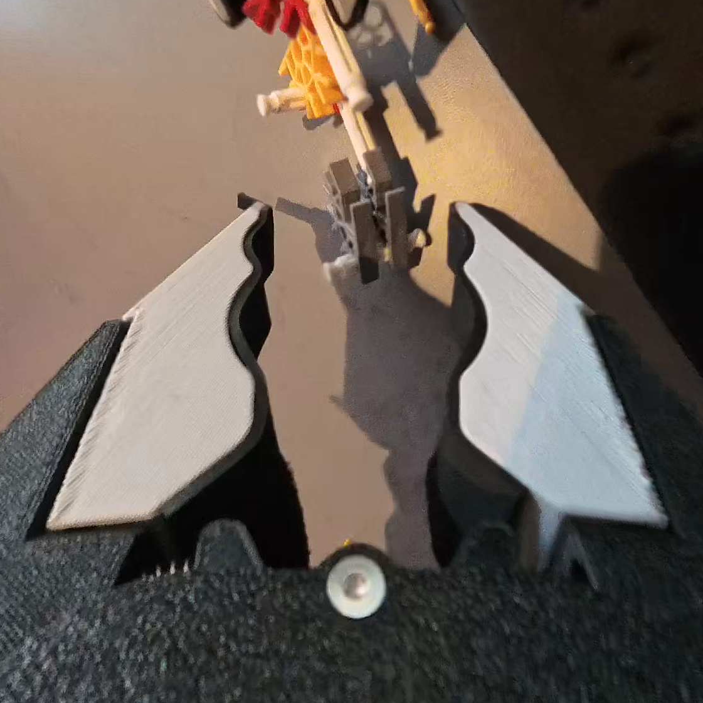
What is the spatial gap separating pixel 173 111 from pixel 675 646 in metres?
0.198

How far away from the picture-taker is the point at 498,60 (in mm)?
128

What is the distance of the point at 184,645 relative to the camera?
53mm

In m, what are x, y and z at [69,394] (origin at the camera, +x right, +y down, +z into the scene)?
(-0.043, 0.005, 0.081)

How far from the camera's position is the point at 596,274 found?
0.145m

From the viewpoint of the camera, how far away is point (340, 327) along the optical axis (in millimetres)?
179

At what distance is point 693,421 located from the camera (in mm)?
74

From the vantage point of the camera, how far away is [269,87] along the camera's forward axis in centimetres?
16.3

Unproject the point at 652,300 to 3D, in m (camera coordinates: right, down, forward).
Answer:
(0.082, -0.015, 0.135)

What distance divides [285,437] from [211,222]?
8.5 centimetres

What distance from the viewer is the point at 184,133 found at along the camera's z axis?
17.9cm

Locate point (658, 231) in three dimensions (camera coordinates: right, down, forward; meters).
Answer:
(0.077, -0.031, 0.121)

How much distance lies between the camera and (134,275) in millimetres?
204

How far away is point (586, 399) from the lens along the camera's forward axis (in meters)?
0.078
